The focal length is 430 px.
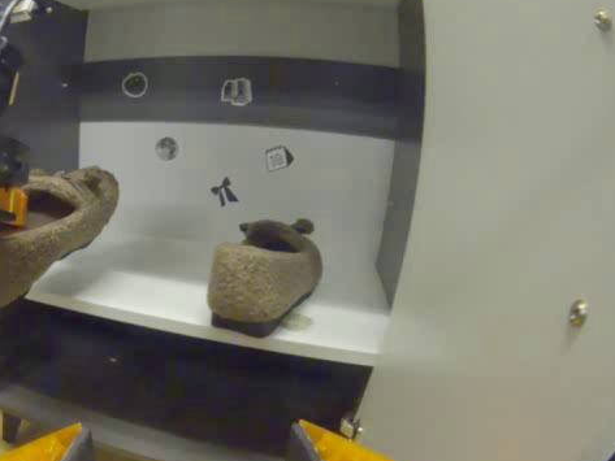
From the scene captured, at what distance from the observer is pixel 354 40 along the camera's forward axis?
568mm

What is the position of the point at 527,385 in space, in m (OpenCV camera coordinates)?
(0.084, 0.057, 0.126)

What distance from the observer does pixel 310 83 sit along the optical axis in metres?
0.588

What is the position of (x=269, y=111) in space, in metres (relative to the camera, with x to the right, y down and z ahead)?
(-0.048, -0.204, 0.602)

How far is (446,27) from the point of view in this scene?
24.6 centimetres

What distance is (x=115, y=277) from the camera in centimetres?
44.9

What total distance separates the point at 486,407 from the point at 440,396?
54 millimetres

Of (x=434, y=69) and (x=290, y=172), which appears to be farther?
(x=290, y=172)

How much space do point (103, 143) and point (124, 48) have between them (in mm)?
196

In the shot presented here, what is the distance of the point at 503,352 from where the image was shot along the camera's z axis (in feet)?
0.498

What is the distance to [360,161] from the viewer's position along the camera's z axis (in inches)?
23.69

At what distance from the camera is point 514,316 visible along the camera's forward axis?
15.1cm

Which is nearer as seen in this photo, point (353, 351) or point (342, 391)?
point (353, 351)

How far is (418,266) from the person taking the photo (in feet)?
0.965

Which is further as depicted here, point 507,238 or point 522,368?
point 507,238

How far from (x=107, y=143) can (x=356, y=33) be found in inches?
17.99

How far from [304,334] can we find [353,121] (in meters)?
0.368
